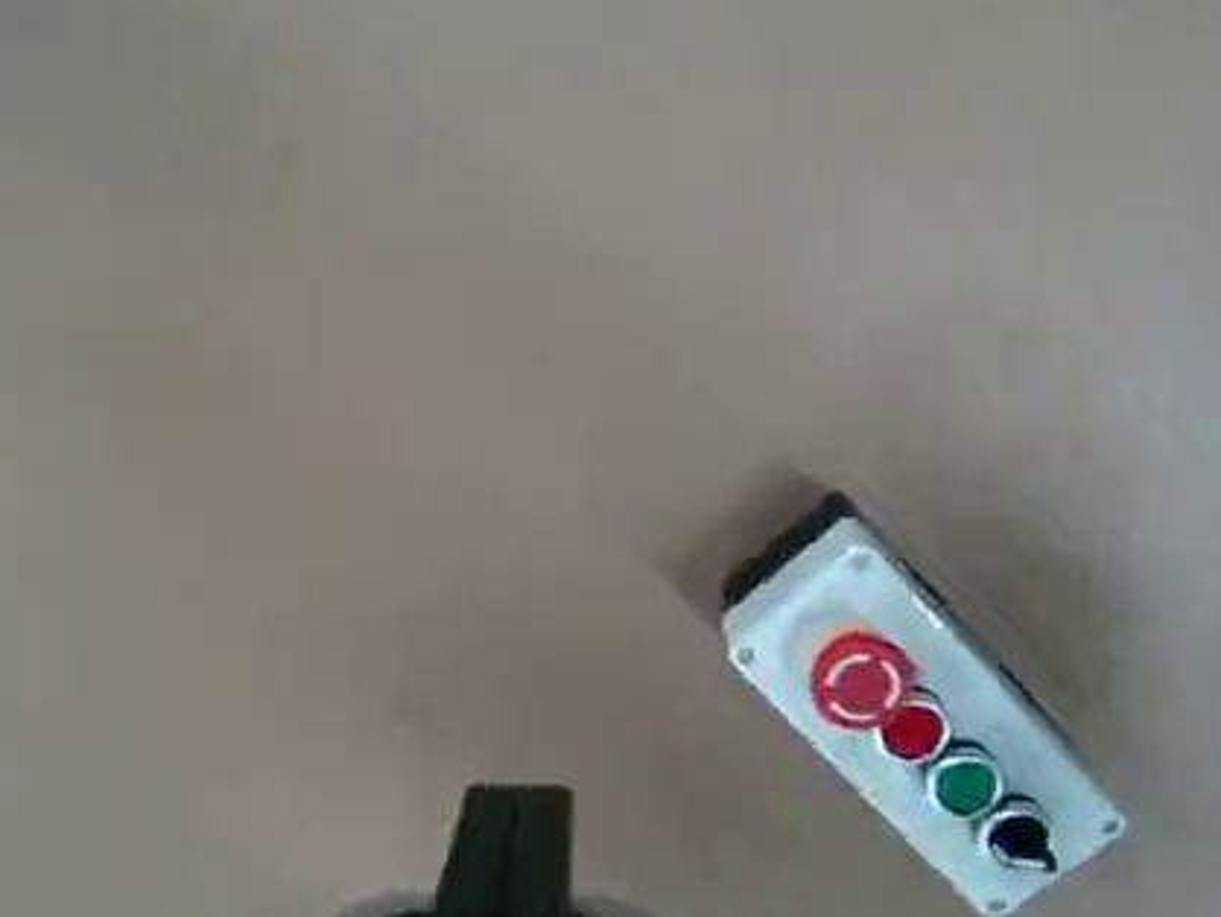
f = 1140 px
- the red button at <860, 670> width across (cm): 3.7
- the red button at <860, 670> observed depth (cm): 41.8
